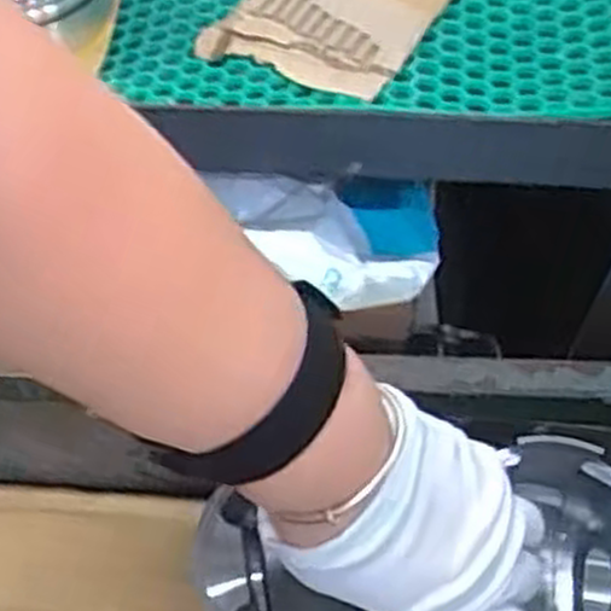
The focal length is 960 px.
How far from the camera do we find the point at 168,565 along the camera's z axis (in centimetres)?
52.0

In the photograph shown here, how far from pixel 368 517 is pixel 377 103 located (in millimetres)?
177

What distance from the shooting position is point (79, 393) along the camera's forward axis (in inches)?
11.60

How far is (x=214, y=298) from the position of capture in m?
0.28

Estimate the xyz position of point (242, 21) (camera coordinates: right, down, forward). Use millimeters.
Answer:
(-31, -136, 458)

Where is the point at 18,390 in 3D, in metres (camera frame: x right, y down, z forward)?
(-0.140, 0.042, 0.458)

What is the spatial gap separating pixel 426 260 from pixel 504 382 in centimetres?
6.8

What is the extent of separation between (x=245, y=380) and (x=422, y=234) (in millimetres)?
229

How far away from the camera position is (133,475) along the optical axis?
20.98 inches

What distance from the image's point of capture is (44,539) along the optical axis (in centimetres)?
52.1

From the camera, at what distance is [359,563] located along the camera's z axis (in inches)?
14.38

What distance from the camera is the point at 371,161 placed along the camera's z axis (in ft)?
1.43

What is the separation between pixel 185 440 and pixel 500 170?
0.666ft

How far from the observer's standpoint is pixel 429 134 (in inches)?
16.68

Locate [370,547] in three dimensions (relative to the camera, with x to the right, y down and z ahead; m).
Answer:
(0.022, 0.087, 0.359)

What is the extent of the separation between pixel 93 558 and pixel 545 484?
0.23 metres

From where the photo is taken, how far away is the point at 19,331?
10.57 inches
